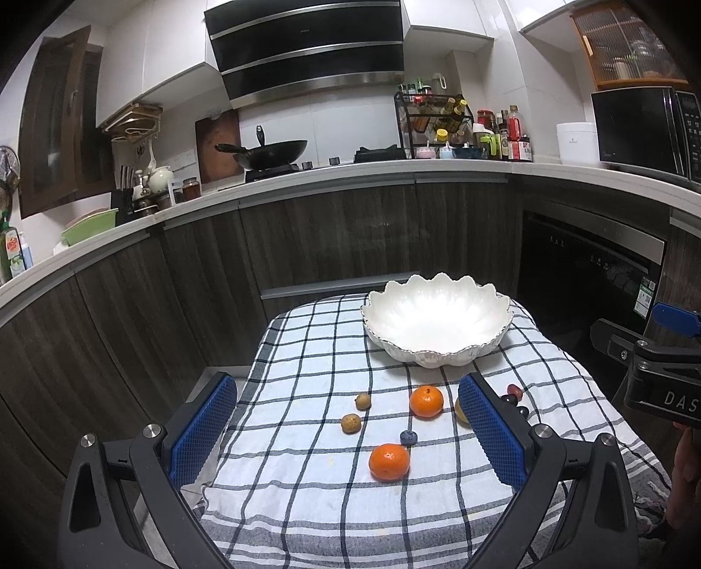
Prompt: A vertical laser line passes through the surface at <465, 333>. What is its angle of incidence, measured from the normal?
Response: 3 deg

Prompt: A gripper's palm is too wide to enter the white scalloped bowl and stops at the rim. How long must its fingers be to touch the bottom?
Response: 0.061 m

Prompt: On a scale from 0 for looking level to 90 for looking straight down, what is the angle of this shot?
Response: 22 deg

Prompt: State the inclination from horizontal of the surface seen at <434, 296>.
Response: 47 deg

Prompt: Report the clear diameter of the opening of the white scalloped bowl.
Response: 0.270 m

